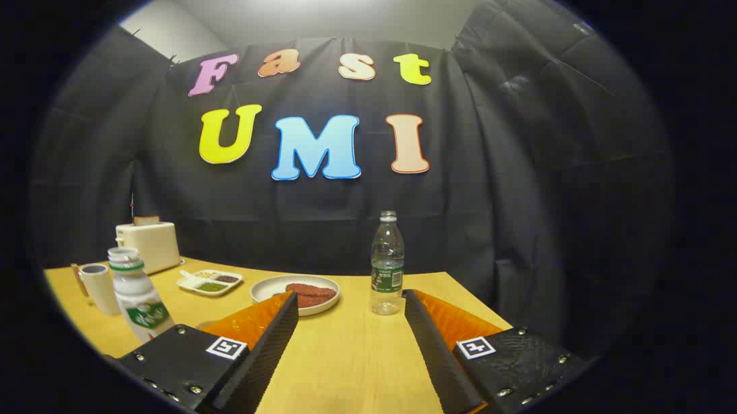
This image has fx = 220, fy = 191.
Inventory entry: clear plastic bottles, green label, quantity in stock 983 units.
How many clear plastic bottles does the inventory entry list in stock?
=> The entry lists 983 units in stock.
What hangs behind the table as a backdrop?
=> Black sheeting with colourful letters
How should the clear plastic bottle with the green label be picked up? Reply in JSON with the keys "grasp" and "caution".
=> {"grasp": "Close the jaws around the sides of the bottle and lift it straight up", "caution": "Squeeze gently, because thin plastic can buckle"}
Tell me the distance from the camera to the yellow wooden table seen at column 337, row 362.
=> 22.1 centimetres
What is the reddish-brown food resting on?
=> The reddish-brown food is on a round white plate.
